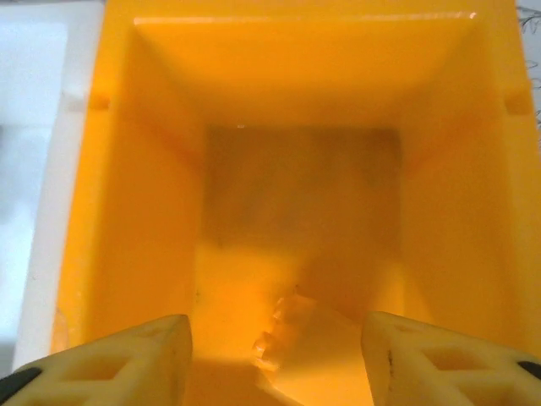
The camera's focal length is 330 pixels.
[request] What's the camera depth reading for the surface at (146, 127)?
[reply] 11.3 cm
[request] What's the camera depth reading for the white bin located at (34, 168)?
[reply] 18.0 cm
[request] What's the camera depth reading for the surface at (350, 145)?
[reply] 16.2 cm
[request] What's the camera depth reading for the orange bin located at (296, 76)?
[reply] 12.0 cm
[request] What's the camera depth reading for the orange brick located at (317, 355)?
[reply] 12.1 cm
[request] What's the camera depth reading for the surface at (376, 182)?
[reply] 15.8 cm
